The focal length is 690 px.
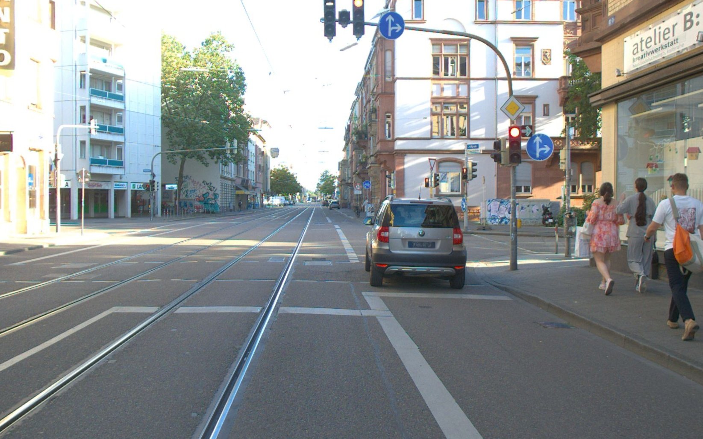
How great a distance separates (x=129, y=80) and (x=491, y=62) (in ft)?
112

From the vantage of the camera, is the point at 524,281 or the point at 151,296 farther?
the point at 524,281

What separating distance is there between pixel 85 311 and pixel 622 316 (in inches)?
297

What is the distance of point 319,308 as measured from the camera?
10207mm

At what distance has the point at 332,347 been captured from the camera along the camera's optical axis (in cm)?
758

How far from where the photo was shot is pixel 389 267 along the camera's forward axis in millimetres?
12457

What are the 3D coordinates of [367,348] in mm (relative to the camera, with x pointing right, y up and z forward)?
(174, -1352, 7649)

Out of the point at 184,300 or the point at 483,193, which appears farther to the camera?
the point at 483,193

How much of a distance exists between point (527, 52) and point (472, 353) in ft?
158

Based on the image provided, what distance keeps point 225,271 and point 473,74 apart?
36.4m

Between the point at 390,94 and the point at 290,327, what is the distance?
42504mm

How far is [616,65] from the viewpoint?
13711 mm

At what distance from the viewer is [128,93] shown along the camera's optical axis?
2504 inches

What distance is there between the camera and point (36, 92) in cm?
2955

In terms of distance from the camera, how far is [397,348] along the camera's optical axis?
24.9ft

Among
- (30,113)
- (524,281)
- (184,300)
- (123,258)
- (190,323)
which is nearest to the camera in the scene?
(190,323)

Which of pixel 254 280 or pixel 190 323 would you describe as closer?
pixel 190 323

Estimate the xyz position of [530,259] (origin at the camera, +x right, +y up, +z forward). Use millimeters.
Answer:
(4700, -999, 18178)

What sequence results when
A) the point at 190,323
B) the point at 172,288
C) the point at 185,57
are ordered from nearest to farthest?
1. the point at 190,323
2. the point at 172,288
3. the point at 185,57

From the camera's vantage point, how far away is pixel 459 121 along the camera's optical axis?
54.1 meters

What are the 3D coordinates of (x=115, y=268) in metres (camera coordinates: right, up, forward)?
(-5.77, -1.14, 16.89)

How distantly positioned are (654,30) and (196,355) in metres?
9.55

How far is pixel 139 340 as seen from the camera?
26.2 ft
